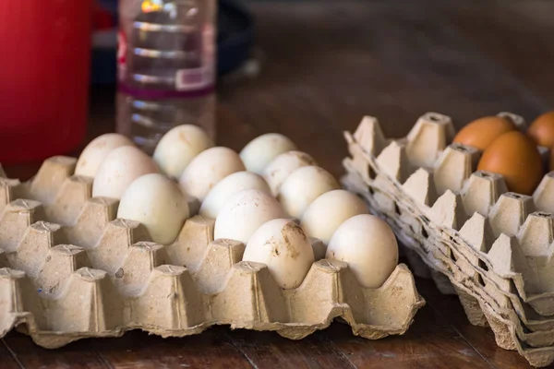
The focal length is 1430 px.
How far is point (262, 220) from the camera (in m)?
0.930
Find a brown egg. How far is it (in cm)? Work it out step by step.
Position in the image: (514, 161)
Edges: (492, 142), (537, 184)
Span in the image = √((537 - 492)² + (184 - 142)²) = 62 px
Actual span ≈ 4.3 cm
Depth = focal length × actual span / span in the image = 1430 × 4.3 / 62 = 99.2 cm
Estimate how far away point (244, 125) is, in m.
1.356
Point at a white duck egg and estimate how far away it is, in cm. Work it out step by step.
Position in the image: (366, 249)
Edges: (343, 222), (388, 277)
Span in the image = √((388 - 343)² + (277 - 222)²) = 71 px
Actual span ≈ 4.5 cm
Depth = focal length × actual span / span in the image = 1430 × 4.5 / 71 = 90.6 cm
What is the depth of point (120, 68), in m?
1.385
